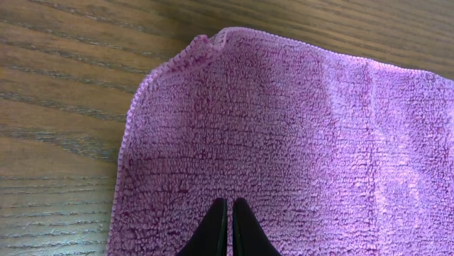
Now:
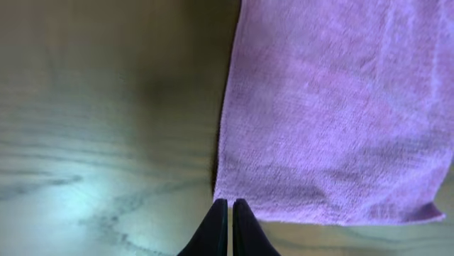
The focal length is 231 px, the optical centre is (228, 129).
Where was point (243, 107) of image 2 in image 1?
out of view
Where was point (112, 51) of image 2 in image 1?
out of view
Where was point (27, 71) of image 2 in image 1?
out of view
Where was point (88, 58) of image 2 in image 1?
out of view
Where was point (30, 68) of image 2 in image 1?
out of view
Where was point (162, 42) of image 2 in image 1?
out of view
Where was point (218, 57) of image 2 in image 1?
out of view
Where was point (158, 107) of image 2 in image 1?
out of view
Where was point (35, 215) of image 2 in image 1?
out of view
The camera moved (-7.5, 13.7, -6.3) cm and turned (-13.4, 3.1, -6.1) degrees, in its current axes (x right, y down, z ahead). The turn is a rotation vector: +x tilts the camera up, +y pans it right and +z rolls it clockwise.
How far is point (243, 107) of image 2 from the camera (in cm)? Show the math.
In image 1: out of view, so can't triangulate
Depth ≈ 17.9 cm
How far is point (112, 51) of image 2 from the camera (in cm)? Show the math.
In image 1: out of view, so can't triangulate
Depth ≈ 14.3 cm
